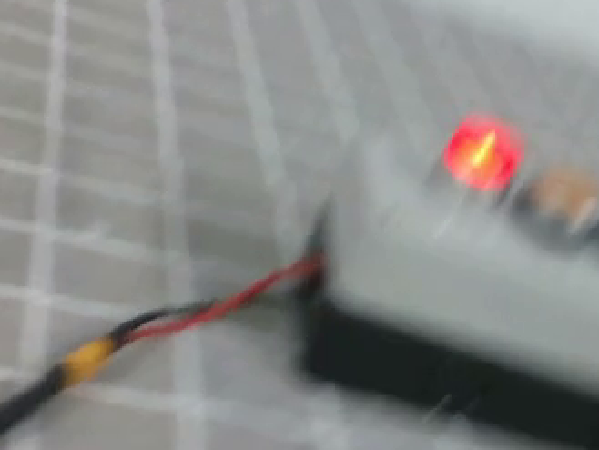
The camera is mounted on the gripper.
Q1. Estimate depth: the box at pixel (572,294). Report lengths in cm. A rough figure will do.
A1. 36 centimeters

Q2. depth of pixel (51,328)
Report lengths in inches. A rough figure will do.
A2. 14 inches

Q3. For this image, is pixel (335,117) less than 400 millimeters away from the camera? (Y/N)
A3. N

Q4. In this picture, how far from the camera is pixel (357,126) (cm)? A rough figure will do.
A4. 58 centimeters

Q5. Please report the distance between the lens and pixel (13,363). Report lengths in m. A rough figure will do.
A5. 0.33 meters

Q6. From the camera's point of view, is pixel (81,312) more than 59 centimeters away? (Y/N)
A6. N

